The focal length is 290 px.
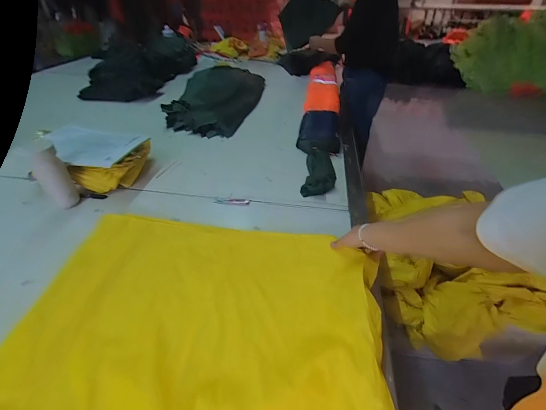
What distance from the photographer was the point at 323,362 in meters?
0.45

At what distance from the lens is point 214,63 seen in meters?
2.18

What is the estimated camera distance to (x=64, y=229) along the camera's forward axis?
777 millimetres

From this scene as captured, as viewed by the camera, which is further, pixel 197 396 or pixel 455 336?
pixel 455 336

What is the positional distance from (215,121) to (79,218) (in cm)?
62.3

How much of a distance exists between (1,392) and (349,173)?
1222 mm

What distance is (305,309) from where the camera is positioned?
0.55 metres

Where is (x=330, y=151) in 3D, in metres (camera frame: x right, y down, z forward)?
(0.206, -0.193, 1.032)

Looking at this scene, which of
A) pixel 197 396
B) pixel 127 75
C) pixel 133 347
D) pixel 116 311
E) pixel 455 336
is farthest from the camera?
pixel 127 75

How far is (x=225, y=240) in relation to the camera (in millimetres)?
692

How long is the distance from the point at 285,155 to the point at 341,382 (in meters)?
0.81

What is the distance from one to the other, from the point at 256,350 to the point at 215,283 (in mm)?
173

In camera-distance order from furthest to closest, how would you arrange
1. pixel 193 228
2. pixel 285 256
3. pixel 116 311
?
pixel 193 228 → pixel 285 256 → pixel 116 311

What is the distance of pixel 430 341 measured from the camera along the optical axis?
95.7cm

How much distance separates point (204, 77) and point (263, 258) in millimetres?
1139

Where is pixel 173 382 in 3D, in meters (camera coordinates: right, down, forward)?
(-0.154, 0.276, 0.445)

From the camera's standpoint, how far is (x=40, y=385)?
0.43 meters

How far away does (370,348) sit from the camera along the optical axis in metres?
0.45

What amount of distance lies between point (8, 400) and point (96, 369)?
0.11 metres

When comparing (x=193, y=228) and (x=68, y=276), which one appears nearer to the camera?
(x=68, y=276)

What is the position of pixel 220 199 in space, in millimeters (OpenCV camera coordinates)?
(-149, -16, 810)

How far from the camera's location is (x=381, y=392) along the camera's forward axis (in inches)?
16.36

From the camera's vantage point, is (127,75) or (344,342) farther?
(127,75)
